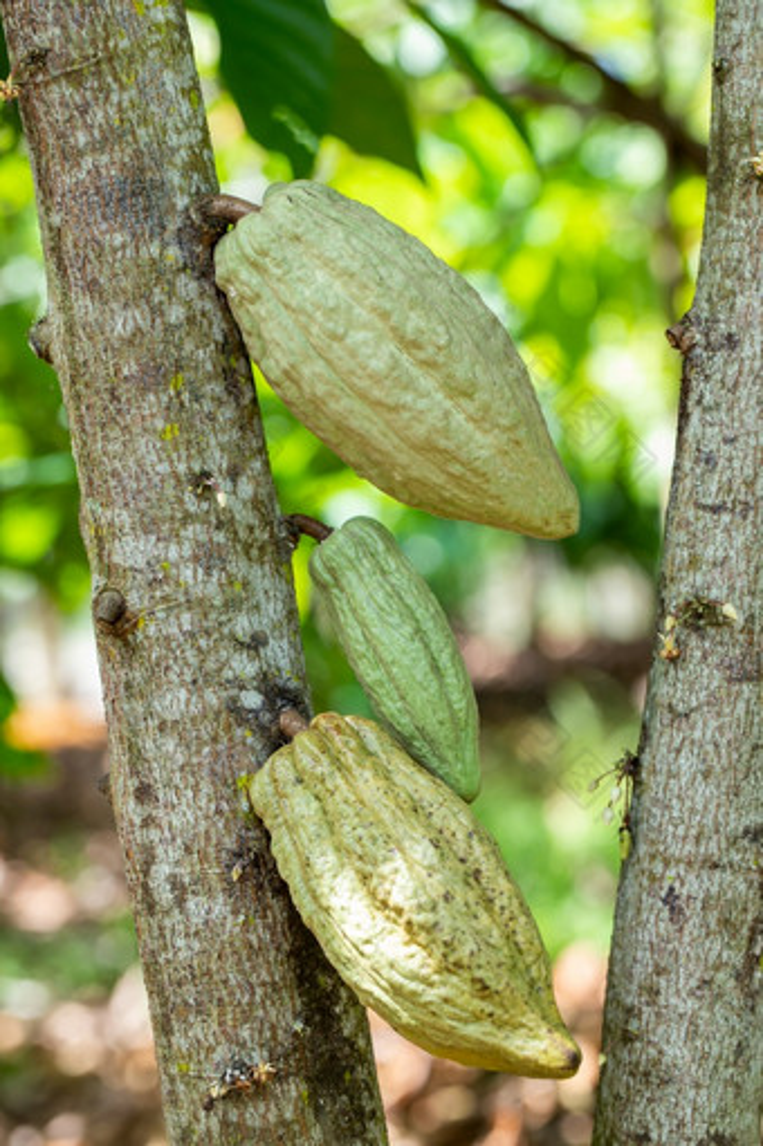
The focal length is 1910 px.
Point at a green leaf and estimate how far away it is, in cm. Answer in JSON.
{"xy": [369, 106], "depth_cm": 90.6}
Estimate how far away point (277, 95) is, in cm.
81.6
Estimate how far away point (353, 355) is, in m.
0.626
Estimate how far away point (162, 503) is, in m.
0.632
